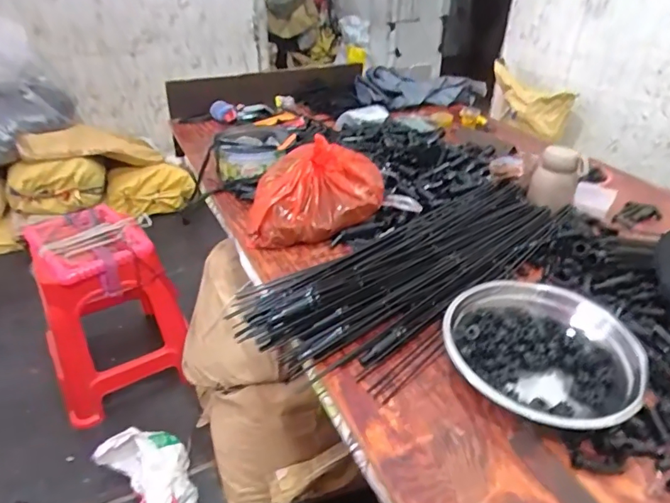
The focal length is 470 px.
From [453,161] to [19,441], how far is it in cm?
141.4

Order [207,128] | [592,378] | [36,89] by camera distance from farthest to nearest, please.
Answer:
1. [36,89]
2. [207,128]
3. [592,378]

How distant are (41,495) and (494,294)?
1.267m

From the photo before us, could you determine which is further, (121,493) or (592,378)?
(121,493)

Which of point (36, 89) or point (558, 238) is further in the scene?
point (36, 89)

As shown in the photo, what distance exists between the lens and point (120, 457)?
119.5cm

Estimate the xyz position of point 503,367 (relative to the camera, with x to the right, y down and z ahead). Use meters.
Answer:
(0.209, 0.144, 0.586)

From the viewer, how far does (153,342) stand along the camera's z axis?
1.725 m

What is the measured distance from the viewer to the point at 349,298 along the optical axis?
66.6 cm

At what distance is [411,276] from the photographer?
0.700 m

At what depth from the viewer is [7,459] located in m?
1.307

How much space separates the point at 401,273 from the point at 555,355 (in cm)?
23.1

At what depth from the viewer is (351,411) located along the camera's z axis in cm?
54.8

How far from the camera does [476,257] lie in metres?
0.736

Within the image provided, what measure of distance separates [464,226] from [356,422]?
1.283ft

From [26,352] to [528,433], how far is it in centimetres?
170.0

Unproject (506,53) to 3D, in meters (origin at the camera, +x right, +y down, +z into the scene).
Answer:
(0.905, -1.041, 2.486)

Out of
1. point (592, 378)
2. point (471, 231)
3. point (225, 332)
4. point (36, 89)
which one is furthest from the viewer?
point (36, 89)

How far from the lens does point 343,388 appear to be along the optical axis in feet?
1.899

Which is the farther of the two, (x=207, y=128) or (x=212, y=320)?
(x=207, y=128)

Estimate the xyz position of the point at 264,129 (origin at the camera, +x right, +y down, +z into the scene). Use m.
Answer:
(-0.183, -0.317, 1.225)

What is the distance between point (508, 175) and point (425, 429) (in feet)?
1.949

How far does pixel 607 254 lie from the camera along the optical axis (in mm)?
770
